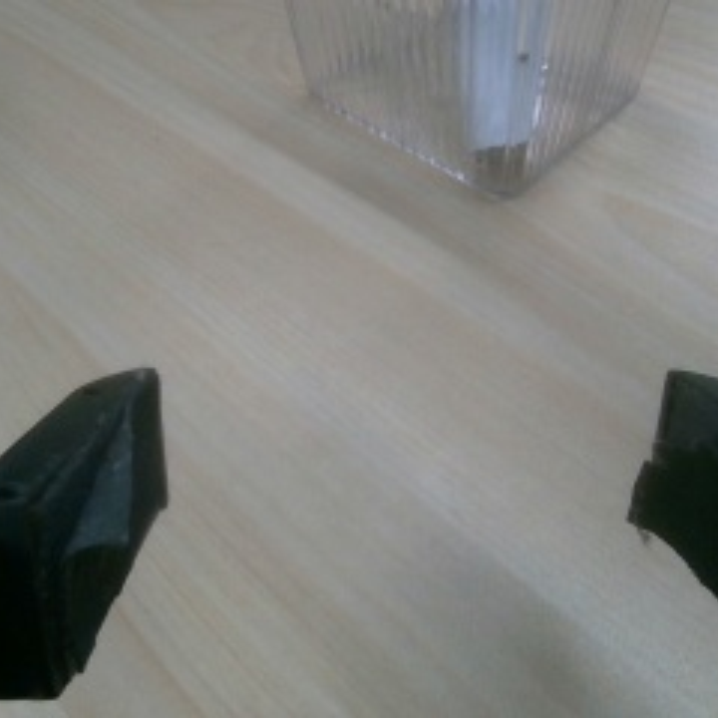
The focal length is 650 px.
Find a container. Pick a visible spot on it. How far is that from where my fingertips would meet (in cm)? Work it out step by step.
Where the fingertips would meet: at (397, 396), depth ≈ 11.2 cm
Container: at (480, 82), depth ≈ 18.2 cm
Ahead = object depth − fingertip depth = 18.2 − 11.2 = 7.0 cm
Right of the fingertips ≈ 2.9 cm
Down from the fingertips ≈ -8.4 cm
Straight-line distance = √(ahead² + right² + down²) = √(7.0² + 2.9² + (-8.4)²) = 11.3 cm
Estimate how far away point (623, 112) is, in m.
0.229
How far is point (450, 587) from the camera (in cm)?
14.9
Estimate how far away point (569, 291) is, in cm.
19.0
